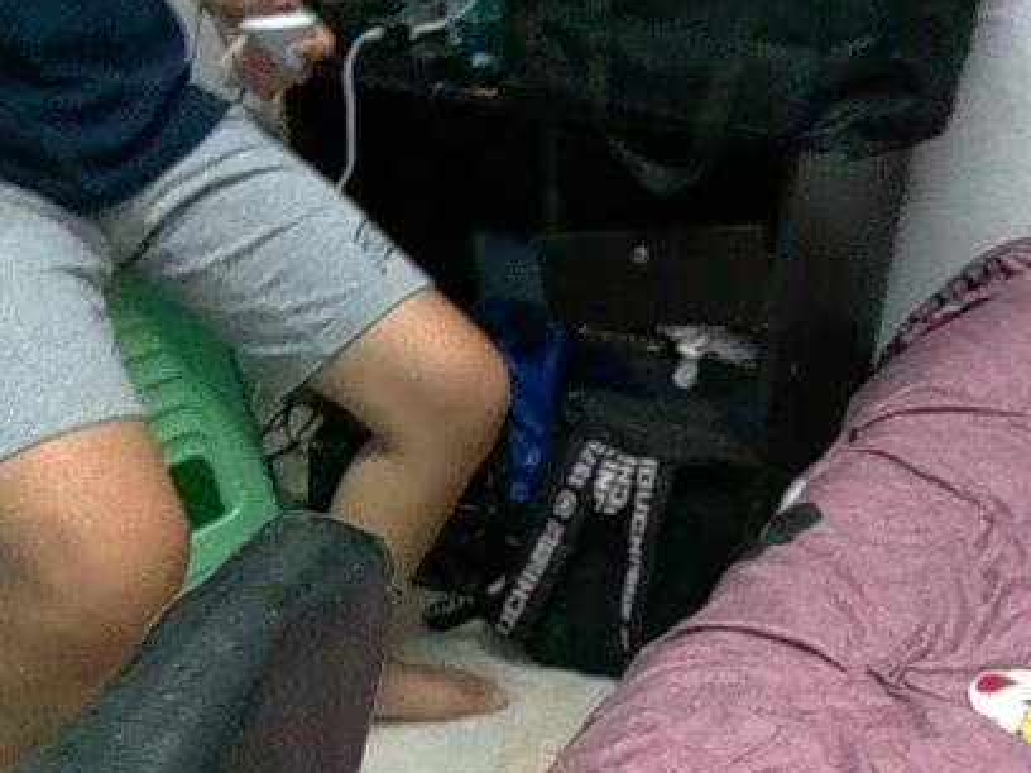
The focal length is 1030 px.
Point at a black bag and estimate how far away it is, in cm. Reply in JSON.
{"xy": [807, 21], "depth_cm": 90.1}
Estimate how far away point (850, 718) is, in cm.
62.5
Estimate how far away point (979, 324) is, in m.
1.092
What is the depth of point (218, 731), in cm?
6.4
